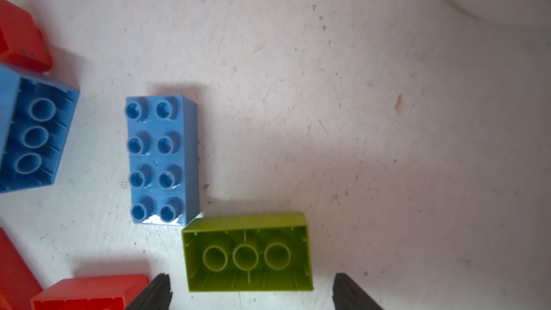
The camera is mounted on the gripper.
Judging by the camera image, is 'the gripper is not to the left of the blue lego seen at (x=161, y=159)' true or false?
true
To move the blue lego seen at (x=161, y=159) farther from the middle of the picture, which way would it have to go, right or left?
left
